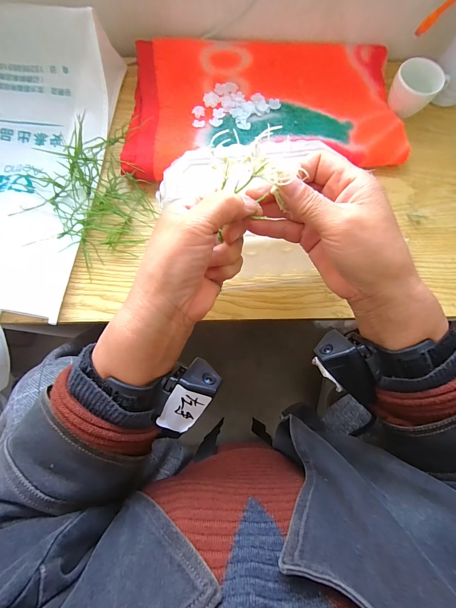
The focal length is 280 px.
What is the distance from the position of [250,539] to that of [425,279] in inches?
14.16

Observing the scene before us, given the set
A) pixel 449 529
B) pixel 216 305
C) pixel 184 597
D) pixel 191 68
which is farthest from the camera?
pixel 191 68

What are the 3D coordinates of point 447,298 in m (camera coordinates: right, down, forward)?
(0.284, -0.008, 0.365)

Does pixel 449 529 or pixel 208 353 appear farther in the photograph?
pixel 208 353

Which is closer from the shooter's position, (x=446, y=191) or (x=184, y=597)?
(x=184, y=597)

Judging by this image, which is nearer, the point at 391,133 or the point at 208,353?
the point at 391,133

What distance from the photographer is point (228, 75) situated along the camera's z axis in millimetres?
403

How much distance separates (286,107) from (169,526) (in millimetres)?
492

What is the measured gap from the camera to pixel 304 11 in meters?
0.39

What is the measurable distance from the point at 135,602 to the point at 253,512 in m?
0.10

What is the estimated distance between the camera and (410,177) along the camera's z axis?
0.40 metres

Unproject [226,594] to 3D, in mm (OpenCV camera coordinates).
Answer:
(-1, 168, 163)

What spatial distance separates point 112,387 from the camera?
0.20m

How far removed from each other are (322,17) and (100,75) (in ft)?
1.04

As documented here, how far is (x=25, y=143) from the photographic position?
38.5 centimetres

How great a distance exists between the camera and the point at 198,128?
0.38 meters

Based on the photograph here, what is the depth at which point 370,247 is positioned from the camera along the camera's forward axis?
0.610ft

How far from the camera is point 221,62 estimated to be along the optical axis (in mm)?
400

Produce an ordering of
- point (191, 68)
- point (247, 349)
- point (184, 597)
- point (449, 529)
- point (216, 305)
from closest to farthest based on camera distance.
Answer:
point (184, 597), point (449, 529), point (216, 305), point (191, 68), point (247, 349)

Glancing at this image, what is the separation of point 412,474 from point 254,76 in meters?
0.51

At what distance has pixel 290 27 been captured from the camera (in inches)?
15.79

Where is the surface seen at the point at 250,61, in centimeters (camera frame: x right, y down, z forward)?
(3.3, -34.8, 40.5)

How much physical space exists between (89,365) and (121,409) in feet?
0.13
